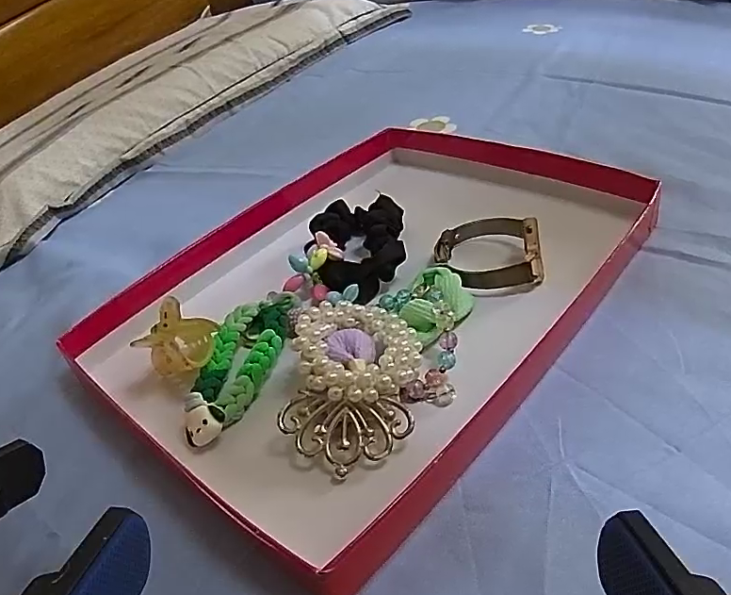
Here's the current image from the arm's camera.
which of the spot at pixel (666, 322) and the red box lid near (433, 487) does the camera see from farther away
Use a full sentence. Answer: Out of the spot at pixel (666, 322) and the red box lid near (433, 487), the one further from the camera is the spot at pixel (666, 322).
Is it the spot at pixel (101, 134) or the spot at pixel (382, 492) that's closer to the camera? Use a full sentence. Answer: Of the spot at pixel (101, 134) and the spot at pixel (382, 492), nearest the camera position is the spot at pixel (382, 492).
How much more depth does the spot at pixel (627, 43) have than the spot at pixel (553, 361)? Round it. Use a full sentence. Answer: Along the depth axis, the spot at pixel (627, 43) lies beyond the spot at pixel (553, 361) by 33 centimetres.
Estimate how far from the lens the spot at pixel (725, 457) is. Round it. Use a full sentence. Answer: In this image, the depth of the spot at pixel (725, 457) is roughly 18 centimetres.
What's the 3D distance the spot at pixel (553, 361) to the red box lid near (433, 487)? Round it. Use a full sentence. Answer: The straight-line distance between the spot at pixel (553, 361) and the red box lid near (433, 487) is 9 centimetres.
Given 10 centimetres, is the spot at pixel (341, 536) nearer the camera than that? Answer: no
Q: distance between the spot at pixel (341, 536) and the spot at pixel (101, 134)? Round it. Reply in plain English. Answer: Straight-line distance, the spot at pixel (341, 536) to the spot at pixel (101, 134): 52 centimetres.
